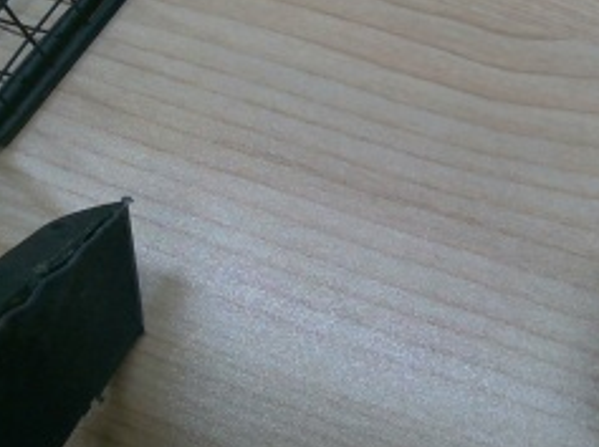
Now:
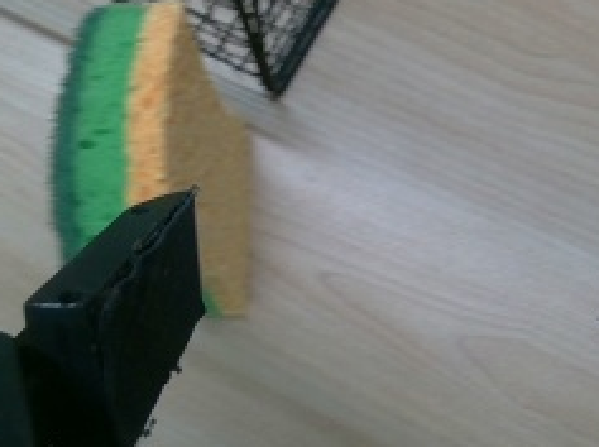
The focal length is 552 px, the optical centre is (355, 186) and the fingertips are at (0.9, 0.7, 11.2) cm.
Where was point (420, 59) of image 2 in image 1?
[297, 61]
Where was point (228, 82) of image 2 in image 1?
out of view
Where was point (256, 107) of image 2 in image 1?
out of view
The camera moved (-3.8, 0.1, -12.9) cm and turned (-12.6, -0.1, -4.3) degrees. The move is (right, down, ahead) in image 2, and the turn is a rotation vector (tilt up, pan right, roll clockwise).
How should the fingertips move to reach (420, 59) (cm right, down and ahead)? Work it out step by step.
In image 1: (297, 61)
Lens distortion: small
Corrected for the turn = (297, 61) rotated by (12.6, 0.1, 4.3) degrees = (308, -80)
Disparity in y = -80 - 59 = -139 px
Pixels from centre = -80 - 186 = -266 px
Depth = (focal length * move down - pixels from centre * move ahead) / disparity = (552 * 0.1 - (-266) * (-12.9)) / (-139) = (55.2 - 3431.4) / (-139) = -3376.2 / (-139) = 24.3 cm
Right of the camera = (x - centre x) * depth / focal length = (420 - 355) * 24.3 / 552 = 2.9 cm
Down from the camera = (y - centre y) * depth / focal length = (59 - 186) * 24.3 / 552 = -5.6 cm
From the fingertips = (right, down, depth) - fingertips = (2.9, -5.6, 24.3) - (0.9, 0.7, 11.2) = (2.0, -6.3, 13.1) cm
If I closed now, would that point be between the fingertips? no
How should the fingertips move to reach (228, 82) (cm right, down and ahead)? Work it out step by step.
In image 1: out of view, so can't triangulate
Depth: about 23.8 cm
Right of the camera = (x - centre x) * depth / focal length = (228 - 355) * 23.8 / 552 = -5.5 cm
Down from the camera = (y - centre y) * depth / focal length = (82 - 186) * 23.8 / 552 = -4.5 cm
From the fingertips = (right, down, depth) - fingertips = (-5.5, -4.5, 23.8) - (0.9, 0.7, 11.2) = (-6.4, -5.2, 12.6) cm
If I closed now, would that point be between the fingertips? no
